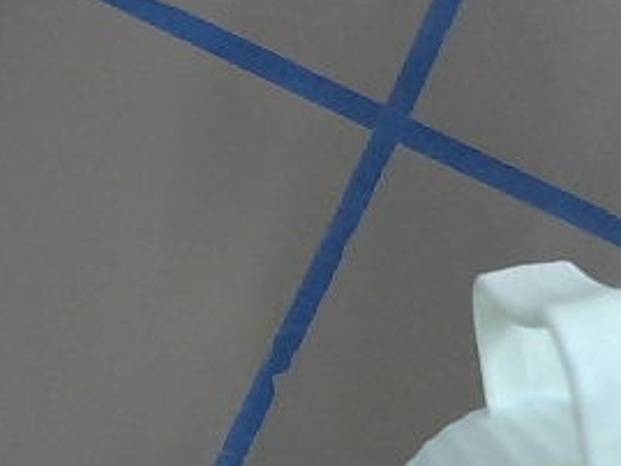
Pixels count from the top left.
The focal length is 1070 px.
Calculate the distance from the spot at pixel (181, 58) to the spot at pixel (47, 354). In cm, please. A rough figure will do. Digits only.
12
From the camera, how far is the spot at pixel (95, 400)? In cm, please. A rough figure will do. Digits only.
40
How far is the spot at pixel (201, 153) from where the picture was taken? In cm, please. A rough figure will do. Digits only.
39
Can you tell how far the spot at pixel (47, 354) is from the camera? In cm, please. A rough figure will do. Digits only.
40
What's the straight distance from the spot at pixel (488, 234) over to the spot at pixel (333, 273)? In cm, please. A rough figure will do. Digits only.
6
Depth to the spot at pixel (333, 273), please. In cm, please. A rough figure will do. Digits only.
39
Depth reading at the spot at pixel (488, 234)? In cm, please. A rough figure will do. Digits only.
39
